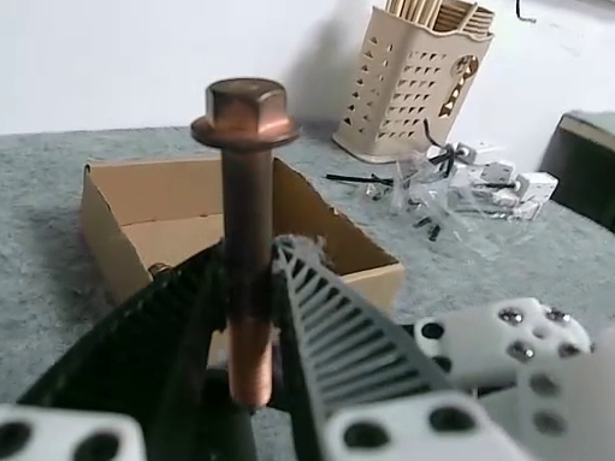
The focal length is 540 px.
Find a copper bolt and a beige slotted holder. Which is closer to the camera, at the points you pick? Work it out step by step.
Copper bolt: at (246, 123), depth ≈ 10.2 cm
Beige slotted holder: at (414, 75), depth ≈ 58.7 cm
Comparison: 10.2 < 58.7
Closer to the camera: copper bolt
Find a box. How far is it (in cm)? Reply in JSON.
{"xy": [149, 213], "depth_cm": 39.4}
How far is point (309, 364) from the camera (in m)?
0.085
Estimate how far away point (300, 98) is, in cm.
66.9
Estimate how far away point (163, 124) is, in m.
0.568
